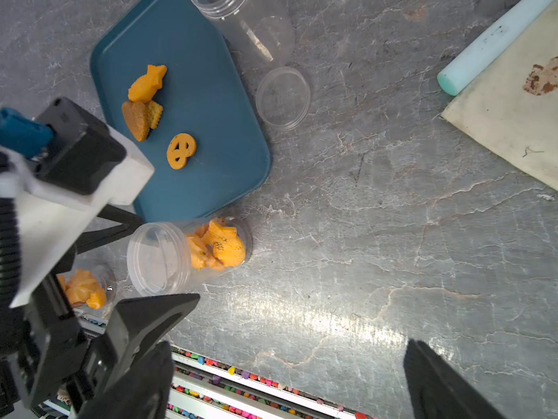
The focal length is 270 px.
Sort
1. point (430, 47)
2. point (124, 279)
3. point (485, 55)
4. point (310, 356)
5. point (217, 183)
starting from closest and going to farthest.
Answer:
point (485, 55) → point (430, 47) → point (310, 356) → point (217, 183) → point (124, 279)

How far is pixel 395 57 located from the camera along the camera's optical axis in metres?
0.277

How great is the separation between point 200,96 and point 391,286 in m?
0.323

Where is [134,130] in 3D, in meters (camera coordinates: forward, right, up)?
(0.387, -0.204, 0.104)

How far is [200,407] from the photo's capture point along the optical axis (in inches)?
14.67

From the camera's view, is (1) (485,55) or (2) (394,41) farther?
(2) (394,41)

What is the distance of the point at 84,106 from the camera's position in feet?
1.488

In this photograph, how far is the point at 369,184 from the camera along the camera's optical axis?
28.7 cm

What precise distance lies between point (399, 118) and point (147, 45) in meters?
0.367

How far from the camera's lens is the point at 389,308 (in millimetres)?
281

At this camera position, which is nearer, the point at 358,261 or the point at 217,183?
the point at 358,261

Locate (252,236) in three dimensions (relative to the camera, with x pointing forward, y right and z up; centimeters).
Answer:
(33.8, -3.2, -3.1)

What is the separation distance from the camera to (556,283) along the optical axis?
23.0cm

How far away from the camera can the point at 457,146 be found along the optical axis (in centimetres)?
25.7

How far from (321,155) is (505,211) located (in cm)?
18.3

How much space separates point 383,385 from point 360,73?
0.315 metres

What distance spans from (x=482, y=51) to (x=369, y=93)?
0.328ft

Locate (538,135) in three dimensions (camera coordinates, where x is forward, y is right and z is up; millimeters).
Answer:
(229, 230, 61)

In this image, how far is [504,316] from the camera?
24.4 centimetres

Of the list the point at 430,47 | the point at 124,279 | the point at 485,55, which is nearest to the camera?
the point at 485,55

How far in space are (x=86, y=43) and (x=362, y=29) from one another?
1.461ft

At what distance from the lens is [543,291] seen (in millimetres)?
233

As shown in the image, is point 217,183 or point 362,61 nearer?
point 362,61
